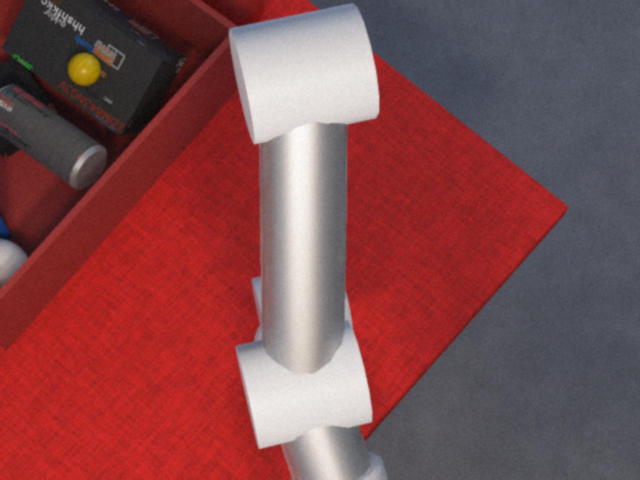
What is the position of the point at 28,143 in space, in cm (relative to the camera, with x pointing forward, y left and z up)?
(147.0, 30.2, 10.0)

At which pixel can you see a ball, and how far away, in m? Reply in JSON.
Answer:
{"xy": [84, 69], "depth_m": 1.477}

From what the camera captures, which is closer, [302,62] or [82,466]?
[302,62]

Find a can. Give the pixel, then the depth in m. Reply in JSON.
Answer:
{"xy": [50, 138], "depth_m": 1.459}

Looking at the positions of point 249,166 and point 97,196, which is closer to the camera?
point 97,196

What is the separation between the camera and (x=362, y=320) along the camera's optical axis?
4.930 feet

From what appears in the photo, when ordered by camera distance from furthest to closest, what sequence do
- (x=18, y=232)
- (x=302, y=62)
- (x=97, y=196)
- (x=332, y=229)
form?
(x=18, y=232) > (x=97, y=196) > (x=332, y=229) > (x=302, y=62)

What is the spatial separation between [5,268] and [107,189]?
133 millimetres

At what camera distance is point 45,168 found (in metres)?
1.550

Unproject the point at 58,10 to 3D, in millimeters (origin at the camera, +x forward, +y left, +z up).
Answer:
(1511, 279, 245)

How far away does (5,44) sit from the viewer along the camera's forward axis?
154.1 cm

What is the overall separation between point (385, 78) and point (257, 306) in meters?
0.386

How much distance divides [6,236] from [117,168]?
0.552 feet

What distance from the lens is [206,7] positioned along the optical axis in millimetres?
1489

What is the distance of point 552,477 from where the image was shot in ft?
6.965

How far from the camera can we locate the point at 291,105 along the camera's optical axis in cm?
86.5

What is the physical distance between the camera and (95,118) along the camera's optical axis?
1.518 m

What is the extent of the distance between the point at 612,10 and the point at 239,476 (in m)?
1.273

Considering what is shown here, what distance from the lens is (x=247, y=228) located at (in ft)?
5.035
